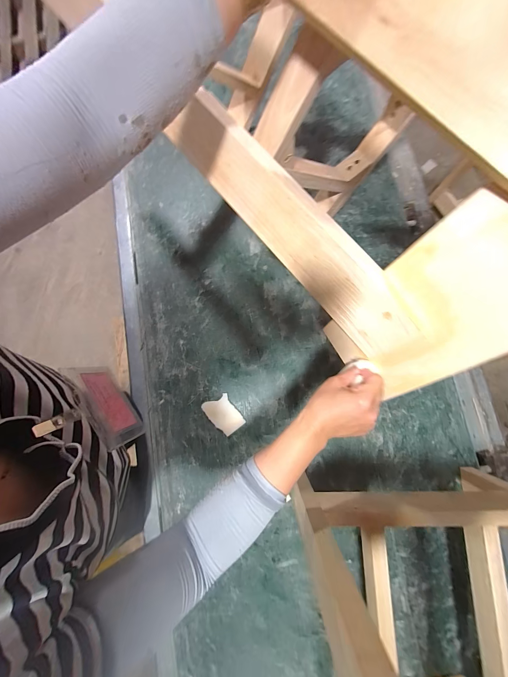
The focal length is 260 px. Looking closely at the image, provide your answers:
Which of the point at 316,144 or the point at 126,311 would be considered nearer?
the point at 126,311

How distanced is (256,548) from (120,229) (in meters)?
0.95

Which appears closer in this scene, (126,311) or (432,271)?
(432,271)

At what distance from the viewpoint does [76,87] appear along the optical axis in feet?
0.66

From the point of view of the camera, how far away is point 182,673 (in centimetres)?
60.6

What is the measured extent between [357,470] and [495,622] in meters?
0.31

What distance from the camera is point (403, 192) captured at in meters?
0.80

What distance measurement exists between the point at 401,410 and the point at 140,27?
80.2 cm

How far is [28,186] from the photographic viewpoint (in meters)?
0.19

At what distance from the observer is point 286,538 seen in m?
0.64

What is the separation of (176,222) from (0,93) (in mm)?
638

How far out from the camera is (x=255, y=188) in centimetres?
35.1

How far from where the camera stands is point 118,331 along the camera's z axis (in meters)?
1.36

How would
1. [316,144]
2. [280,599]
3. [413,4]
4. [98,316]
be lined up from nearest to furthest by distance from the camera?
[413,4] → [280,599] → [316,144] → [98,316]

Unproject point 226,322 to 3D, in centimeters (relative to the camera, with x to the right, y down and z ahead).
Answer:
(-7.7, -4.5, 73.0)

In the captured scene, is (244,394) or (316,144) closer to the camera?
(244,394)

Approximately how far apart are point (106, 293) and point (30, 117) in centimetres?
158.5

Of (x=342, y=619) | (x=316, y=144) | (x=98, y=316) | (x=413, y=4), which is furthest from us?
(x=98, y=316)

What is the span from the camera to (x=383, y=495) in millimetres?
517

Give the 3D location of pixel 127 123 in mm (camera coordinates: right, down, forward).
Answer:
(-109, -185, 225)

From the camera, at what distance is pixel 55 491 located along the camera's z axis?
0.19 m

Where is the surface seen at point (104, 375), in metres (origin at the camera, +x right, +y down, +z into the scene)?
(-0.191, 0.047, 0.333)

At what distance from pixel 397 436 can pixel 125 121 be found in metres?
0.80
